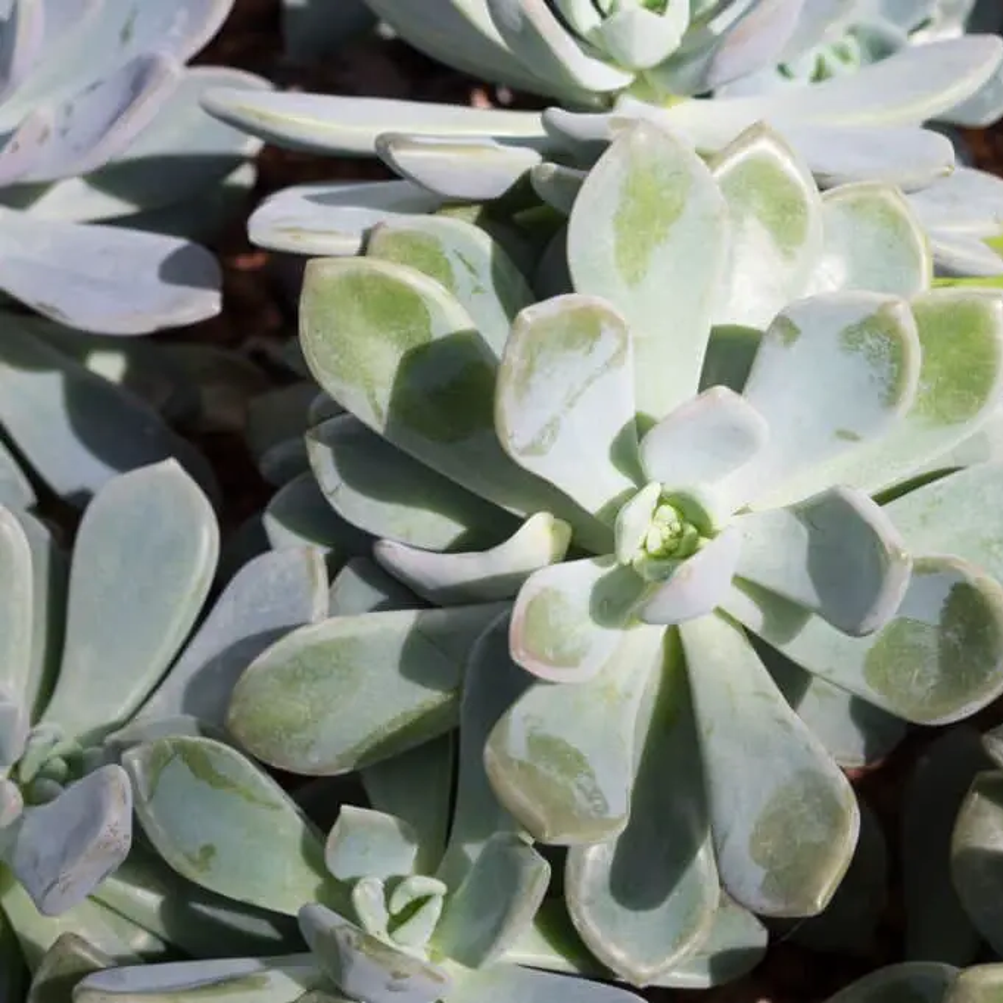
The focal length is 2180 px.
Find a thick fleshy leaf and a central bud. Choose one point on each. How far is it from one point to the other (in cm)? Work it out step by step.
Thick fleshy leaf: at (358, 120), depth ≈ 38.0 cm
Central bud: at (662, 530), depth ≈ 35.0 cm
Offset across the image ≈ 8.9 cm
Depth offset = 38.0 - 35.0 = 3.0 cm
Straight-line distance = √(offset across the image² + depth offset²) = √(8.9² + 3.0²) = 9.4 cm
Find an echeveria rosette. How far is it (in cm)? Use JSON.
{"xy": [688, 529], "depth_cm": 35.0}
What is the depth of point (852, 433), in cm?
34.2
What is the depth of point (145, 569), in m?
0.377
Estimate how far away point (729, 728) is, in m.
0.341
